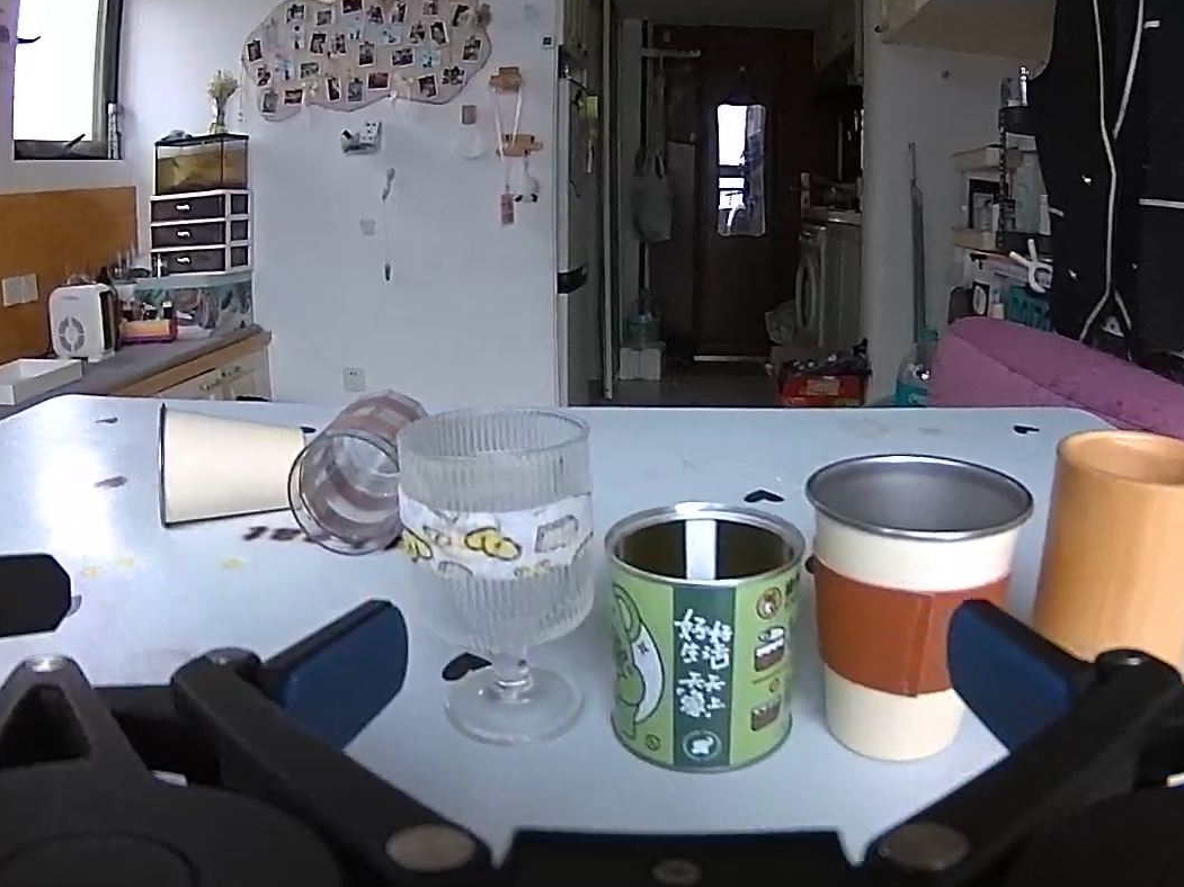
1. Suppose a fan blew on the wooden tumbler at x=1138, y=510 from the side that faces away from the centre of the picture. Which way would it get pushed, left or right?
Left.
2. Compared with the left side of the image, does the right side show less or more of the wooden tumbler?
More.
